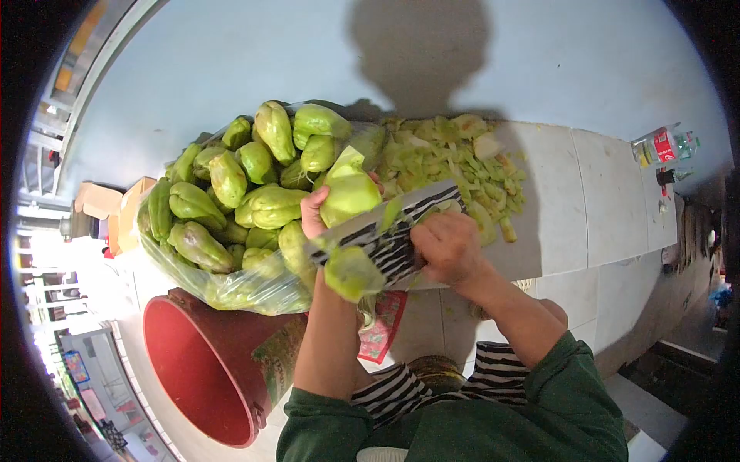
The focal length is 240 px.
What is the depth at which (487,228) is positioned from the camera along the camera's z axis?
1.574 ft

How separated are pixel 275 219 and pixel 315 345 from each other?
214mm

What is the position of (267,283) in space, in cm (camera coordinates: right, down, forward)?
(-18.9, 9.1, 36.1)

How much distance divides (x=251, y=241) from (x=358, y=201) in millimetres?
299

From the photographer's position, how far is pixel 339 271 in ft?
0.709

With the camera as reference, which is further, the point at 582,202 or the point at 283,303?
the point at 582,202

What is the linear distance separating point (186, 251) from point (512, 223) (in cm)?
67.0

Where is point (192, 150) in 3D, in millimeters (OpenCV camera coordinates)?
(-411, -173, 377)

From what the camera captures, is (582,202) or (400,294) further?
(400,294)

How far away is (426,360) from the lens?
2.440 feet

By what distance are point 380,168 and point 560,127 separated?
529 mm

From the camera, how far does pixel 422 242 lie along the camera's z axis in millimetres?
254

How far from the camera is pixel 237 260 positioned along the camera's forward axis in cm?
40.8

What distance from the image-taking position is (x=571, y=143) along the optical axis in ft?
1.526

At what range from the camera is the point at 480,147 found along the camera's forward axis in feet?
1.563

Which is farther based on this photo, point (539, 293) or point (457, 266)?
point (539, 293)

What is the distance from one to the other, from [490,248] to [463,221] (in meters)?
0.274

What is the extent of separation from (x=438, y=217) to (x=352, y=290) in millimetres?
136

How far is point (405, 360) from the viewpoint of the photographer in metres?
0.801

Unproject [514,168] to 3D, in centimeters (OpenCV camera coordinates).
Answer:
(31.1, -14.1, 47.2)

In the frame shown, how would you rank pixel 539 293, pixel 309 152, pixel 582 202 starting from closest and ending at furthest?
1. pixel 309 152
2. pixel 582 202
3. pixel 539 293

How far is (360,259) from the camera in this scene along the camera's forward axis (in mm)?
229

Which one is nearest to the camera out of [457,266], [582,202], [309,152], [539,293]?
[457,266]
